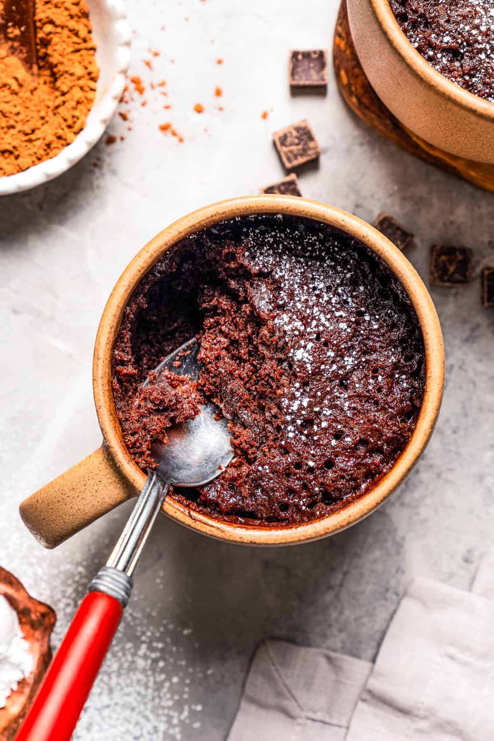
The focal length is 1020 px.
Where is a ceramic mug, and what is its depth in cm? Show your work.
Location: (113, 453)
Opposite edges: (29, 527), (412, 270)
Size in the image = sqrt((412 - 29)^2 + (527 - 270)^2) = 461 px
Physical size ≈ 12.1 cm
Depth = focal length * physical size / size in the image = 1020 * 12.1 / 461 = 26.8 cm
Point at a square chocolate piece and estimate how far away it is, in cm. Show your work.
Location: (296, 144)
Opposite edges: (292, 124), (300, 165)
Size in the image = sqrt((300 - 292)^2 + (165 - 124)^2) = 42 px
Physical size ≈ 1.4 cm
Depth = focal length * physical size / size in the image = 1020 * 1.4 / 42 = 34.0 cm
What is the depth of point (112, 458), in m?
0.267
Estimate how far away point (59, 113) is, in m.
0.325
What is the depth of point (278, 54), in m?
0.337
